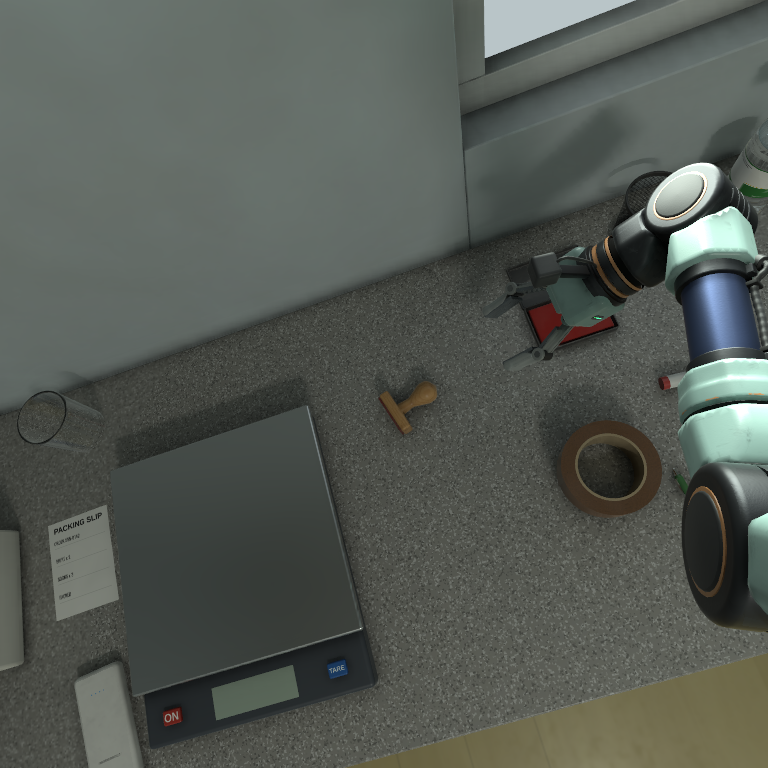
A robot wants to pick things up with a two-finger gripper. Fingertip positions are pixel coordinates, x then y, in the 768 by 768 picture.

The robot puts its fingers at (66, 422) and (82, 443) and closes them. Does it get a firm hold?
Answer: Yes

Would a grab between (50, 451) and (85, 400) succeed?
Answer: Yes

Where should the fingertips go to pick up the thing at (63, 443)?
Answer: [[59, 455], [84, 398]]

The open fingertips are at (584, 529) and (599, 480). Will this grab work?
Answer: Yes

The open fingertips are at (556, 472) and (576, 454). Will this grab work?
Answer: No

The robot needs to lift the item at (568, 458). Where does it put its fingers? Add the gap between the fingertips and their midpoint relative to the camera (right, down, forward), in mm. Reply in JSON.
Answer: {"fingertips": [[602, 522], [611, 490]], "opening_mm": 42, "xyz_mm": [277, 152, 664]}

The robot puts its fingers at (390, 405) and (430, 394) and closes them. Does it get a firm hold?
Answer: No

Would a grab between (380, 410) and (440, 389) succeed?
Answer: Yes

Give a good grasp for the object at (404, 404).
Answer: [[385, 418], [442, 389]]

